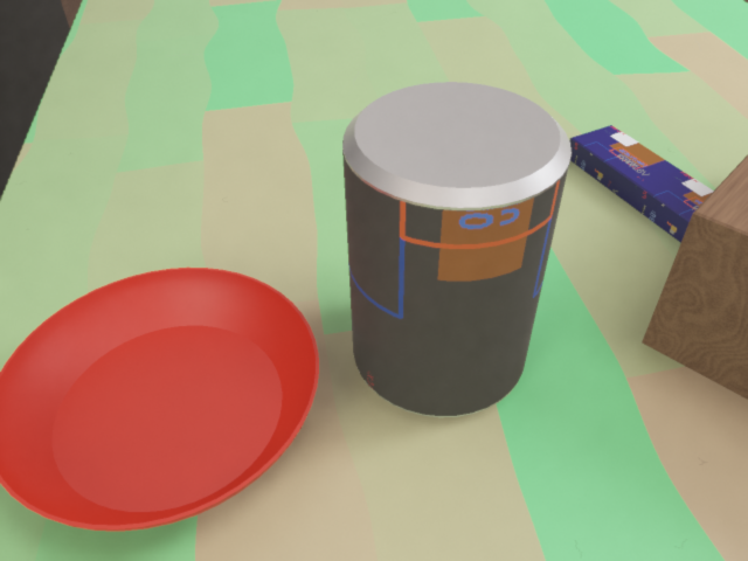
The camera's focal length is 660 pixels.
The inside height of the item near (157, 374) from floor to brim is 20 millimeters.
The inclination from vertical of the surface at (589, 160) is 1 deg.
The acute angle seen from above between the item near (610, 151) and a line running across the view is 63 deg.
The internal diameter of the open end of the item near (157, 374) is 120 millimeters.
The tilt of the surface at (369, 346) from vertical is 0 deg.
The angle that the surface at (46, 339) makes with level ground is 62 deg.
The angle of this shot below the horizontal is 43 deg.
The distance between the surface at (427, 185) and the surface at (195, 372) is 141 millimeters.
